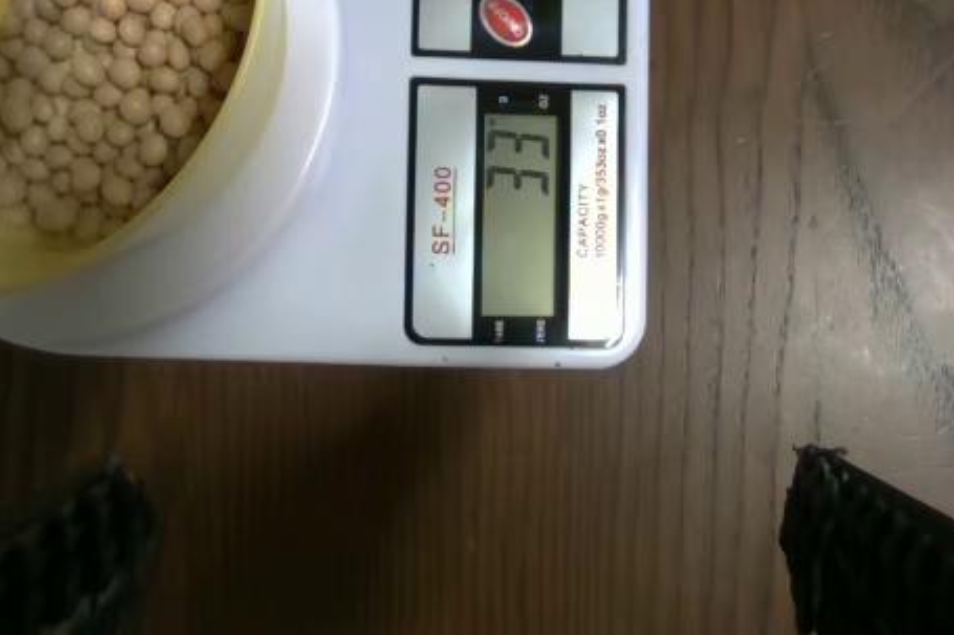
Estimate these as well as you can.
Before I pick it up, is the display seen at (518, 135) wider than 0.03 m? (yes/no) No.
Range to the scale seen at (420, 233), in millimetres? 174
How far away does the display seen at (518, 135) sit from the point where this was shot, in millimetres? 176
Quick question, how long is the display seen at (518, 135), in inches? 2.0
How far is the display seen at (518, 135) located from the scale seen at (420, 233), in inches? 1.4
